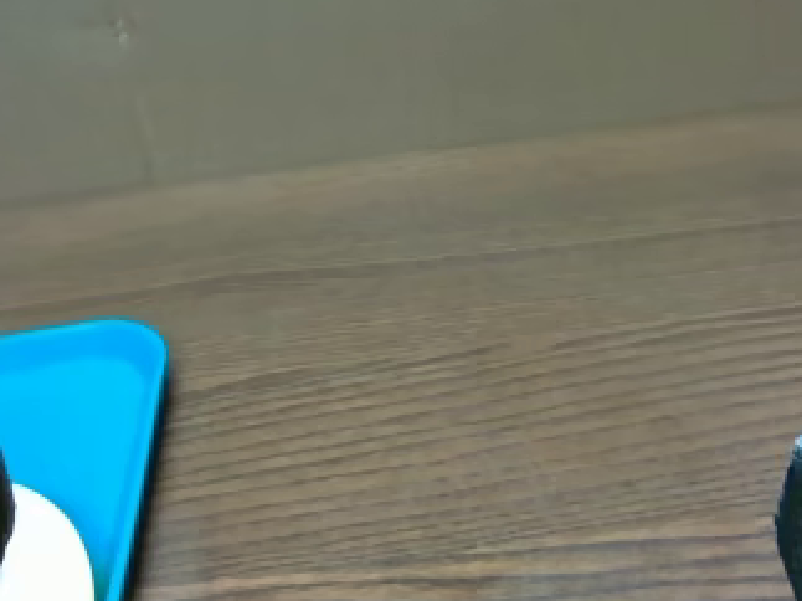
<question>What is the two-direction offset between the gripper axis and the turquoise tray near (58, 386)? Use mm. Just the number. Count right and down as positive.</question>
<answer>(-176, 200)</answer>
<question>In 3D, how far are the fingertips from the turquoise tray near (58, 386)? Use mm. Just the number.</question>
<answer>376</answer>
